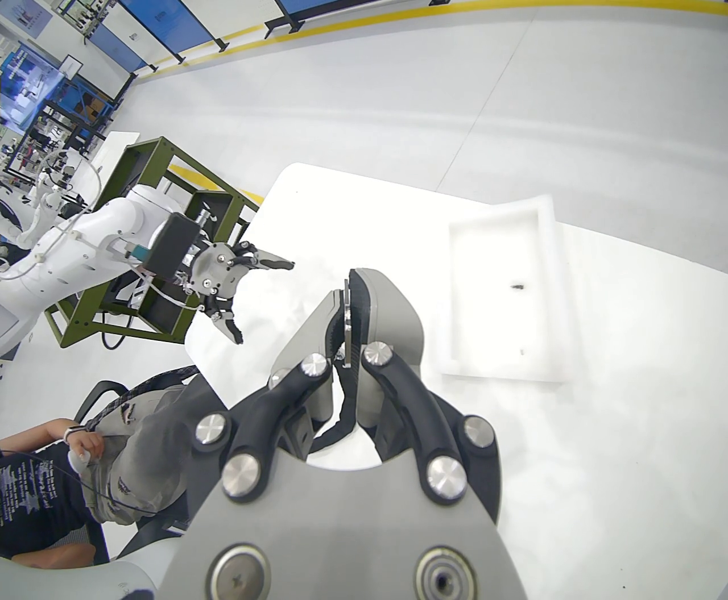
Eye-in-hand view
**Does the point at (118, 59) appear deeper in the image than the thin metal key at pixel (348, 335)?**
yes

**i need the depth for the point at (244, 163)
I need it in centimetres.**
That's 201 cm.

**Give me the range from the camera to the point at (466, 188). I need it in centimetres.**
The point at (466, 188) sits about 114 cm away.

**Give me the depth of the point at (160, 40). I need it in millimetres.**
Roughly 3647 mm.

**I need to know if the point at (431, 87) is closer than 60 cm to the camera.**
no

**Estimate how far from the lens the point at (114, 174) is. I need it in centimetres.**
It's roughly 101 cm from the lens.

